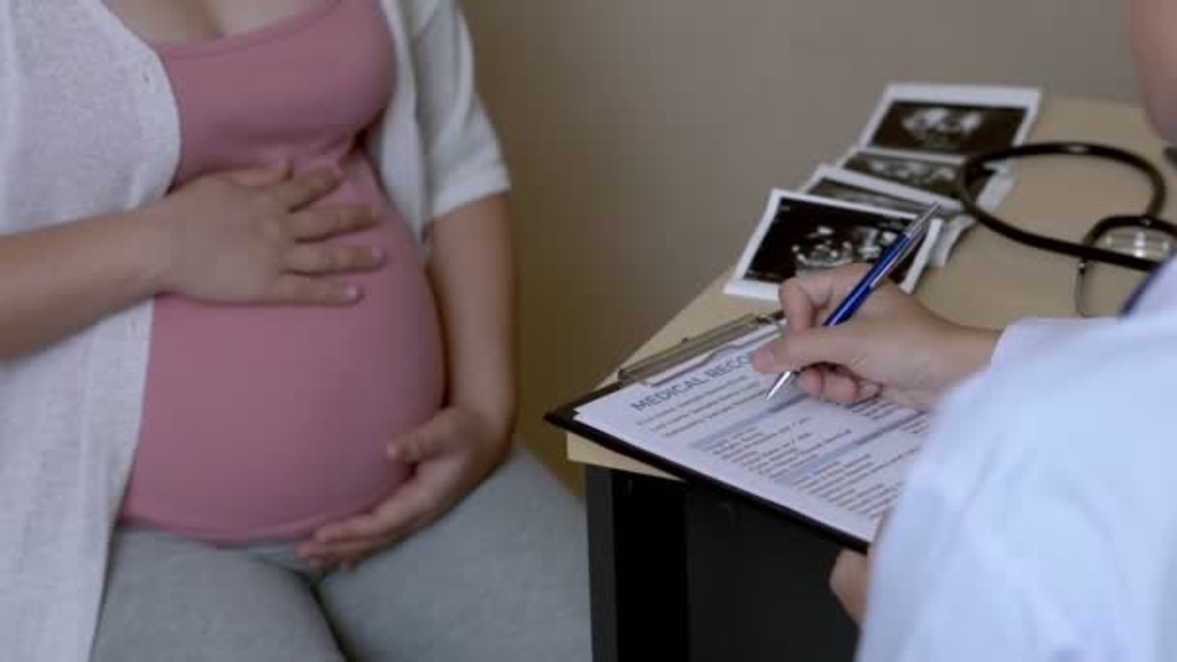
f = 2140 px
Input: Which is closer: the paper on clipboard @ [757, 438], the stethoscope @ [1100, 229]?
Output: the paper on clipboard
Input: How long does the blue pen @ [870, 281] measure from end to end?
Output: approx. 136 mm
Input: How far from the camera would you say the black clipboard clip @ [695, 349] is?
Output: approx. 1154 mm
